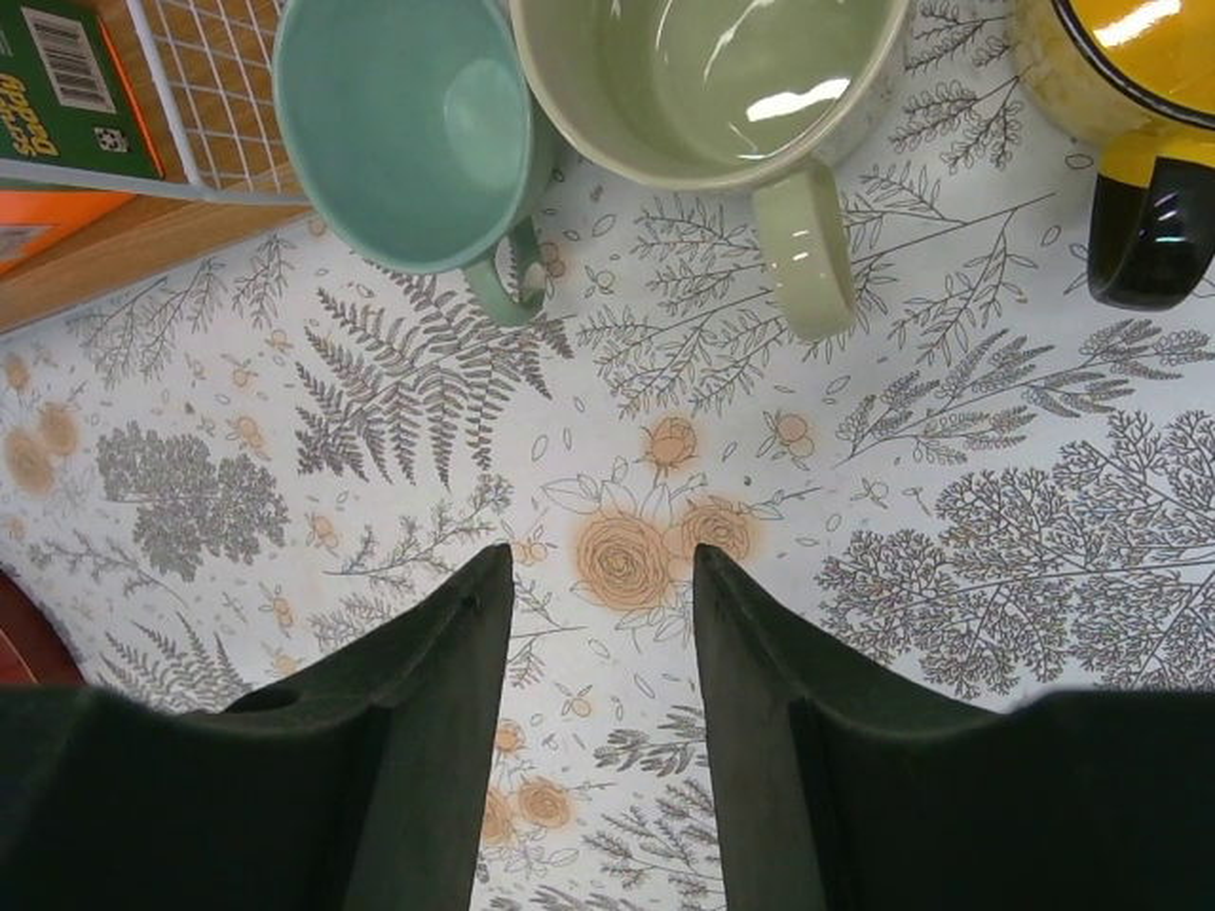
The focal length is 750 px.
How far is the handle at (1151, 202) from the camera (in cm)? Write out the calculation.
Actual size: about 3.7 cm
Endpoints: (1151, 131), (1151, 308)
Apparent size = 308 - 131 = 177 px
Distance from the camera = focal length * actual size / apparent size = 750 * 3.7 / 177 = 15.7 cm
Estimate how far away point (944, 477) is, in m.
0.25
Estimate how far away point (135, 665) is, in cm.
44.8
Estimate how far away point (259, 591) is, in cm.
38.8
